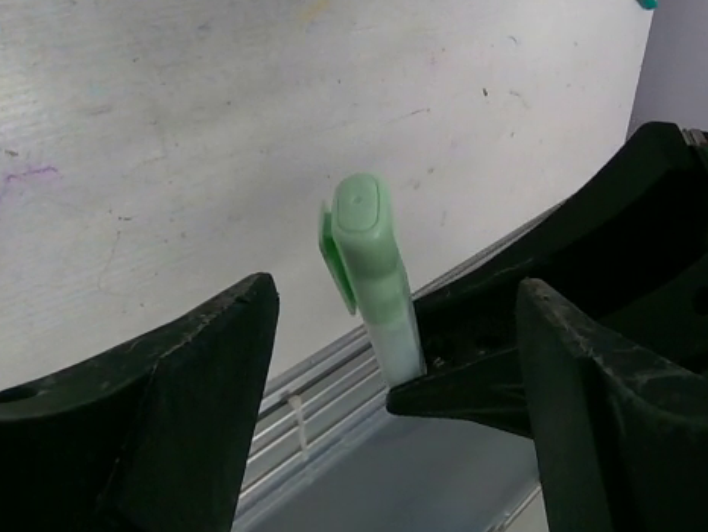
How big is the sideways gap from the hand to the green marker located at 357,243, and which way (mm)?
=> left: 8 mm
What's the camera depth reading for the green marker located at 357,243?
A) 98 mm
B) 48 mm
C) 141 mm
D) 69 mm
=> C
